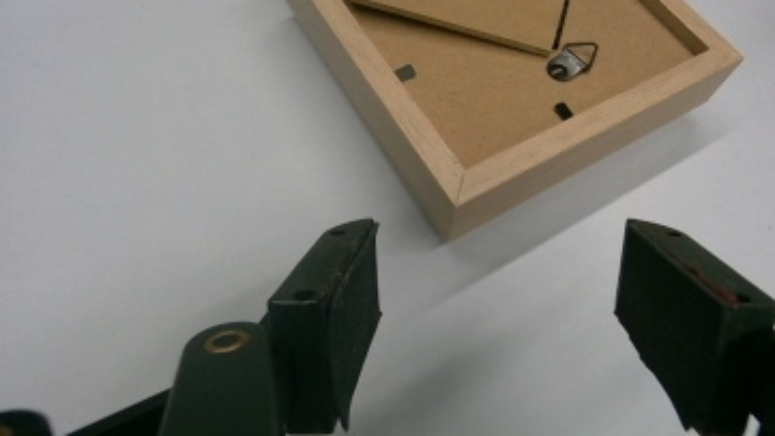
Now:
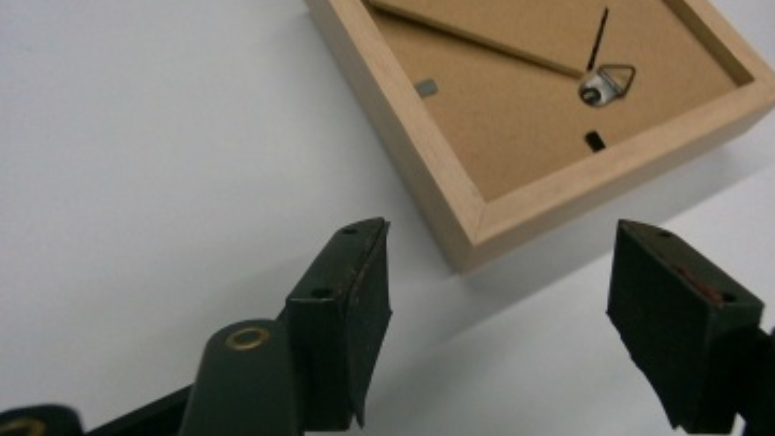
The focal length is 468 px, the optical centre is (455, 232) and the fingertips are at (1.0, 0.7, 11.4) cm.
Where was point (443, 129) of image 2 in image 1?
[423, 108]
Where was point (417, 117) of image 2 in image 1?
[399, 98]
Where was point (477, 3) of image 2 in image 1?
out of view
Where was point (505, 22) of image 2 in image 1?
[475, 10]
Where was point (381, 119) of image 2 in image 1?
[366, 105]
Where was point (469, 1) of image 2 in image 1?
out of view
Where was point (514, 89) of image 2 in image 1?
[486, 69]
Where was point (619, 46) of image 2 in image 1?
[582, 26]
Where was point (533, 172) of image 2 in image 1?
[508, 142]
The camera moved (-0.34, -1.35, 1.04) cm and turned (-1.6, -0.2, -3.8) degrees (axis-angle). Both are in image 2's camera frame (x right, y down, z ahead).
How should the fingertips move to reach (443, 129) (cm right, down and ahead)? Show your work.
Same point in image 1: (423, 108)
Lens distortion: small
Corrected for the turn = (423, 108) rotated by (1.6, 0.2, 3.8) degrees = (433, 92)
Parallax in y = 92 - 129 = -37 px
Pixels from centre = 92 - 232 = -140 px
Depth = (focal length · move down - pixels from centre · move ahead) / parallax = (468 · (-1.35) - (-140) · 1.04) / (-37) = (-631.8 - (-145.6)) / (-37) = -486.2 / (-37) = 13.1 cm
Right of the camera = (x - centre x) · depth / focal length = (443 - 455) · 13.1 / 468 = -0.3 cm
Down from the camera = (y - centre y) · depth / focal length = (129 - 232) · 13.1 / 468 = -2.9 cm
From the fingertips = (right, down, depth) - fingertips = (-0.3, -2.9, 13.1) - (1.0, 0.7, 11.4) = (-1.3, -3.6, 1.7) cm
Between the fingers? no
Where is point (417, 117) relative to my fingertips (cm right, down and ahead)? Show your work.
Same point in image 1: (399, 98)
Lens distortion: small
Corrected for the turn = (399, 98) rotated by (1.6, 0.2, 3.8) degrees = (410, 80)
Parallax in y = 80 - 117 = -37 px
Pixels from centre = 80 - 232 = -152 px
Depth = (focal length · move down - pixels from centre · move ahead) / parallax = (468 · (-1.35) - (-152) · 1.04) / (-37) = (-631.8 - (-158.08)) / (-37) = -473.72 / (-37) = 12.8 cm
Right of the camera = (x - centre x) · depth / focal length = (417 - 455) · 12.8 / 468 = -1.0 cm
Down from the camera = (y - centre y) · depth / focal length = (117 - 232) · 12.8 / 468 = -3.1 cm
From the fingertips = (right, down, depth) - fingertips = (-1.0, -3.1, 12.8) - (1.0, 0.7, 11.4) = (-2.0, -3.8, 1.4) cm
Between the fingers? no
